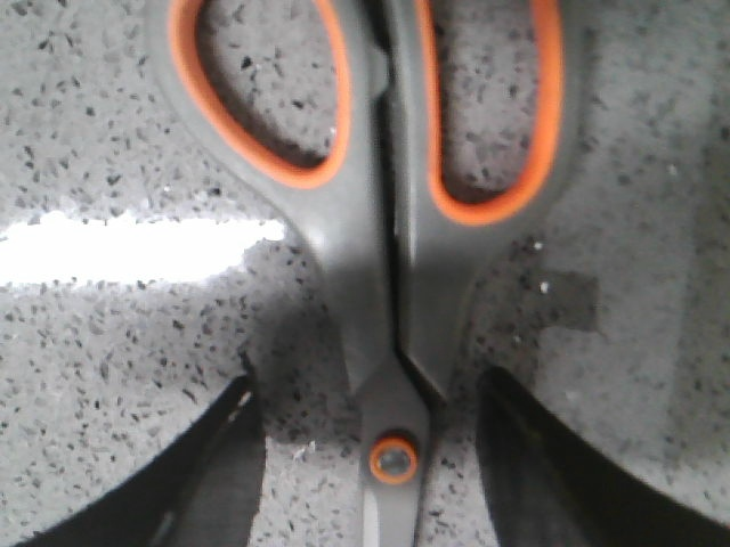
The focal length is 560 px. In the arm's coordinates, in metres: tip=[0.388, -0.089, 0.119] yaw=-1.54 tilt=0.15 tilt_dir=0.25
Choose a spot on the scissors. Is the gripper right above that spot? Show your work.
Scissors: at (399, 276)
Going straight down, the gripper lands at: (373, 402)
Offset right in the picture ≈ 0.006 m
Offset up in the picture ≈ 0.028 m
Picture right, in the arm's axes = (cos(yaw), sin(yaw)) = (cos(-1.54), sin(-1.54)) = (0.031, -1.000)
Picture up, in the arm's axes = (-sin(yaw), cos(yaw)) = (1.000, 0.031)
Move = offset right × picture right + offset up × picture up = 0.006 × (0.031, -1.000) + 0.028 × (1.000, 0.031) = (0.028, -0.005) m
Goal = tip + move = (0.388, -0.089) + (0.028, -0.005) = (0.416, -0.094) m
Length of the move = √(0.028² + (-0.005)²) = 0.028 m
Lined up (within 0.02 m)? 0.028 ≥ 0.02, so no
